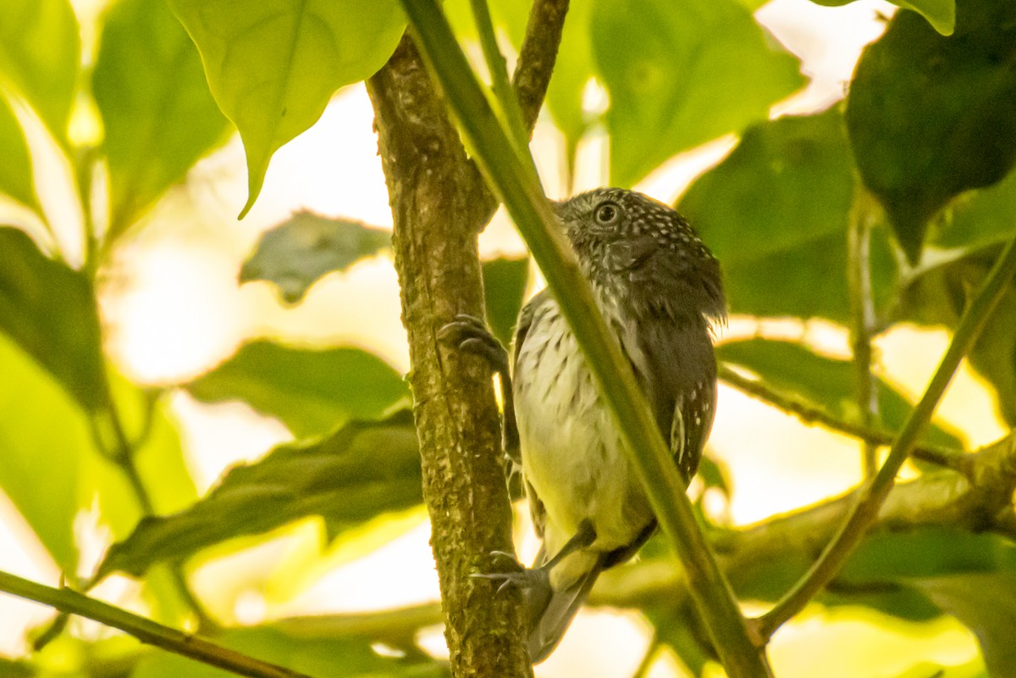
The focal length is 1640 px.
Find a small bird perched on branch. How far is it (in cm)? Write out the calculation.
Position in the image: (574, 412)
Endpoints: (538, 660), (651, 200)
Span in the image = √((651 − 538)² + (660 − 200)²) = 474 px
Real span ≈ 9.8 cm
Distance = focal length × real span ÷ span in the image = 1640 × 9.8 ÷ 474 = 33.9 cm
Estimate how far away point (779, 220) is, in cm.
33.2
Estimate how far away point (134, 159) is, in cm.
32.0
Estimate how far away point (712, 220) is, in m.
0.336
